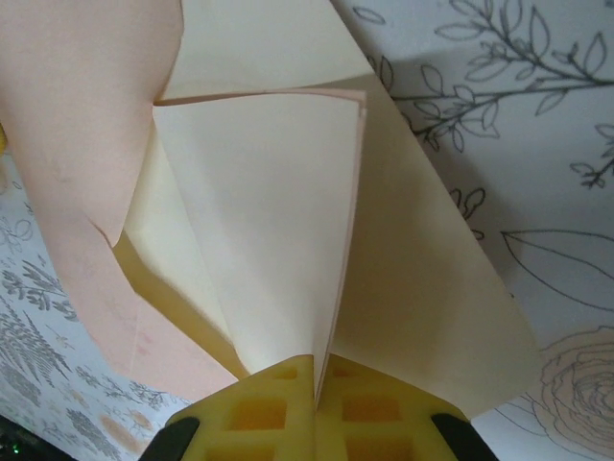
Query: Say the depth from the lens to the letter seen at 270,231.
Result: 9.2 centimeters, roughly.
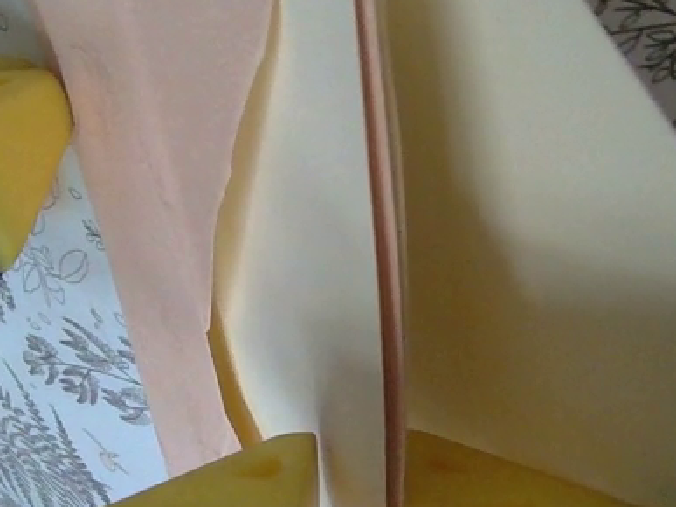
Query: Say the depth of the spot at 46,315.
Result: 21.3 centimeters, roughly.
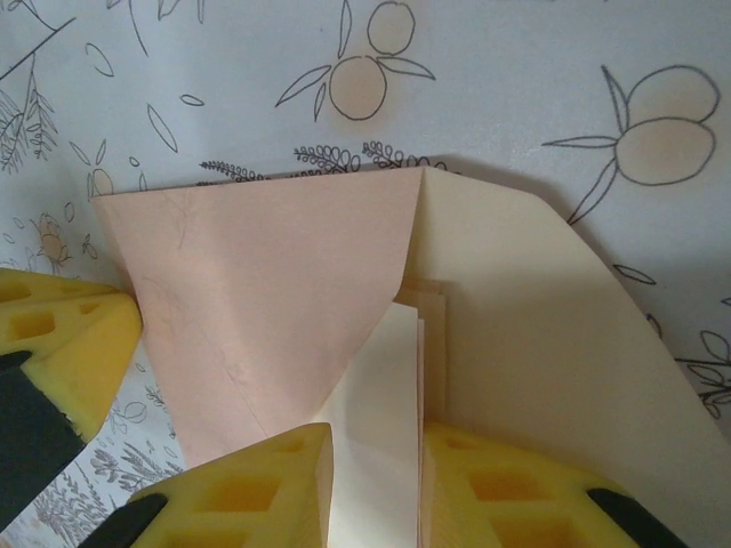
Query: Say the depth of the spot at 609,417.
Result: 7.3 centimeters, roughly.
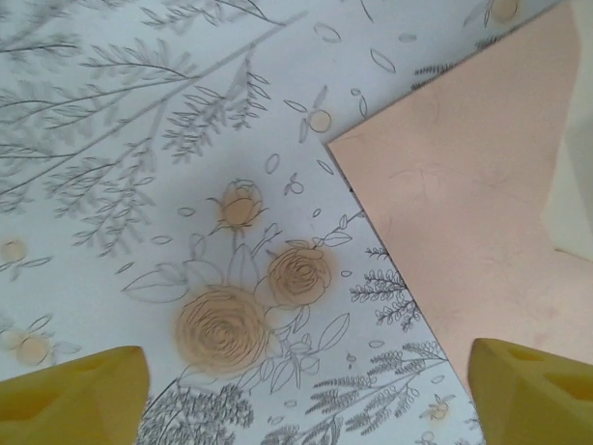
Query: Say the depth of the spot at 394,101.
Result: 15.4 centimeters, roughly.
